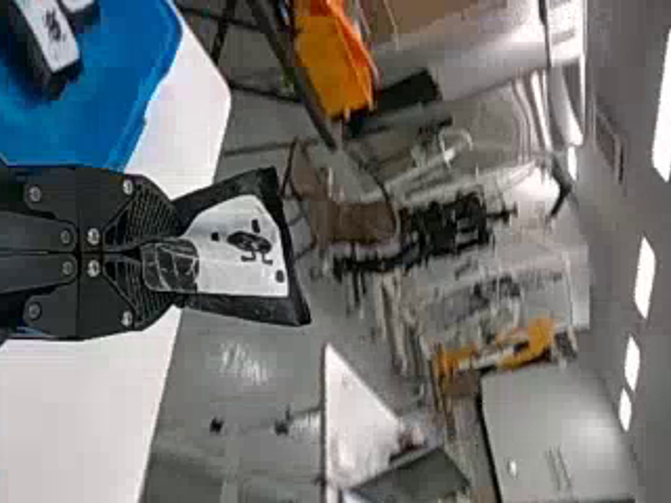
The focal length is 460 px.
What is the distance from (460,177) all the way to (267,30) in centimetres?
370.7

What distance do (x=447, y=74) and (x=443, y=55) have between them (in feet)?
0.674

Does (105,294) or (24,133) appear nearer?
(105,294)

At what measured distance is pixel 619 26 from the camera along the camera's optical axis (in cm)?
380.0

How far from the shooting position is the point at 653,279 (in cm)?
482.3

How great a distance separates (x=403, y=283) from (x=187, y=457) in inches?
155.82

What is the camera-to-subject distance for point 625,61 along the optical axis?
152.54 inches

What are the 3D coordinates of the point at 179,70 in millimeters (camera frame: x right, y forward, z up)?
(-240, 690, 279)

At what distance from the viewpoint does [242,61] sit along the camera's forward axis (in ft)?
8.909

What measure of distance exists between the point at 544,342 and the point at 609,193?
6.438 feet

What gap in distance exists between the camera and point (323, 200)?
6.575 ft

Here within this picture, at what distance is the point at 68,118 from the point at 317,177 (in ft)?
5.944

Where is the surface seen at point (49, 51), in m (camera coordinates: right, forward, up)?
(-0.259, 0.402, 0.181)

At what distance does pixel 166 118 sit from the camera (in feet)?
2.065

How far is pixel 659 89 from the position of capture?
3.505 meters

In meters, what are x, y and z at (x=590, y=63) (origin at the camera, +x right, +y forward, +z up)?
(2.568, 4.607, 1.898)

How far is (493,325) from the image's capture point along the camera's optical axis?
201.21 inches

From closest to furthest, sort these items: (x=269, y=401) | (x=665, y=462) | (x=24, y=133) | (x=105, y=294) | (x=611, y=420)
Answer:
1. (x=105, y=294)
2. (x=24, y=133)
3. (x=269, y=401)
4. (x=665, y=462)
5. (x=611, y=420)

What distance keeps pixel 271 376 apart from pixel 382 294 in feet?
7.897

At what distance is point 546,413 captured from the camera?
8.945 metres

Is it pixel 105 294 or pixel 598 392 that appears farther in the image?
pixel 598 392

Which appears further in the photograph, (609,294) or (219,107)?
(609,294)

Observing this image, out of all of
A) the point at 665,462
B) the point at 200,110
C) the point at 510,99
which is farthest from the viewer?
the point at 665,462
